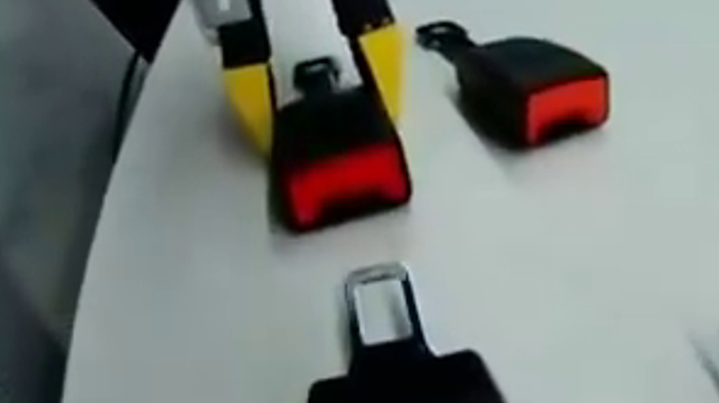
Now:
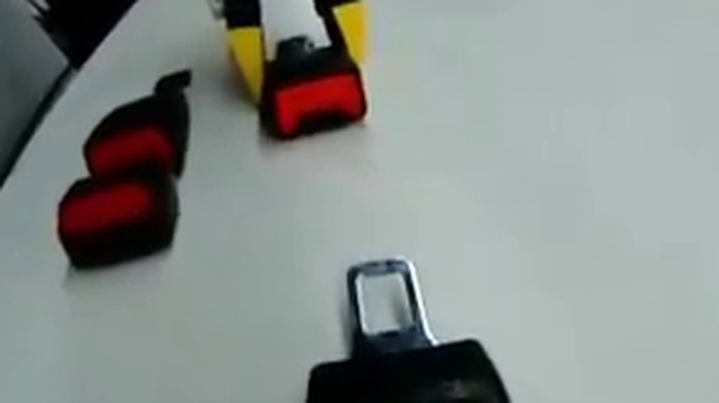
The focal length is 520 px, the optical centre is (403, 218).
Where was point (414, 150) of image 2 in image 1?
[662, 161]
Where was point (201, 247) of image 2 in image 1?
[486, 293]
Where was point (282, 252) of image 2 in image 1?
[596, 293]
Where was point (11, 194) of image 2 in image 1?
[122, 222]
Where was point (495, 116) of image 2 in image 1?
[712, 121]
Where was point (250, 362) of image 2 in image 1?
out of view
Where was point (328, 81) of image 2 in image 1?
moved
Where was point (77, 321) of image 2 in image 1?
out of view
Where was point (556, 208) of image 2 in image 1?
out of view
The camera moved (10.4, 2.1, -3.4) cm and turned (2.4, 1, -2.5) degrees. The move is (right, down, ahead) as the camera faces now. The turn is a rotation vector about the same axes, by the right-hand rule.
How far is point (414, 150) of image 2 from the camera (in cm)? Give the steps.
Match in image 1: (662, 161)
Lens distortion: too large to triangulate
Depth ≈ 24.1 cm
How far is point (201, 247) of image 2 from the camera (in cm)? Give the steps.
Match in image 1: (486, 293)
Lens distortion: too large to triangulate
Depth ≈ 19.9 cm
